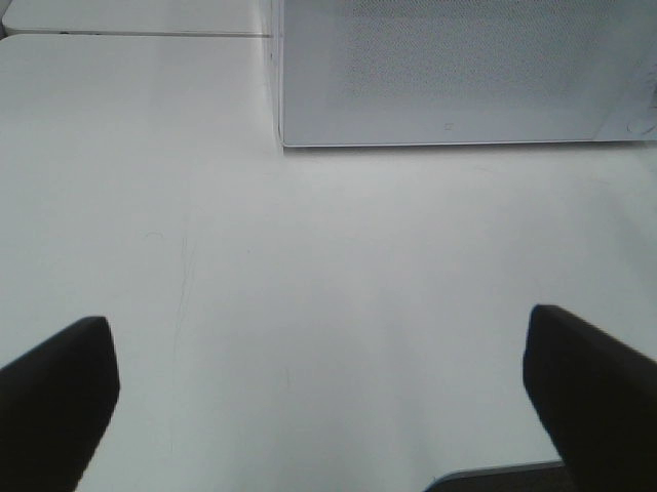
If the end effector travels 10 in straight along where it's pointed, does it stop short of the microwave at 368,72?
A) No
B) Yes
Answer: B
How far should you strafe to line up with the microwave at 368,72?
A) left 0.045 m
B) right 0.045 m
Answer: B
